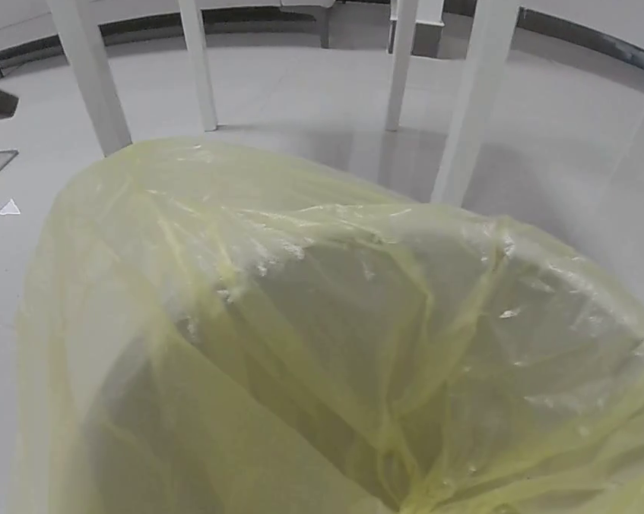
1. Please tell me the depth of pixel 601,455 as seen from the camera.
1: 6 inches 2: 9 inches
1: 6 inches
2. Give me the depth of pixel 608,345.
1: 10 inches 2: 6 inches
2: 6 inches
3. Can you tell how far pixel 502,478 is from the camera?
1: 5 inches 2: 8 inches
2: 8 inches
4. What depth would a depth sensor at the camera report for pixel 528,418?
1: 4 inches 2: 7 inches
2: 7 inches
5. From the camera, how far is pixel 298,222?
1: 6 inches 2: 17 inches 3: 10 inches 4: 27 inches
1: 6 inches
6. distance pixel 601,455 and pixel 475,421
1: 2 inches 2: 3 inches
2: 3 inches
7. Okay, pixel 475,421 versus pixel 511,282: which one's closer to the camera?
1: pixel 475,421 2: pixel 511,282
2: pixel 511,282
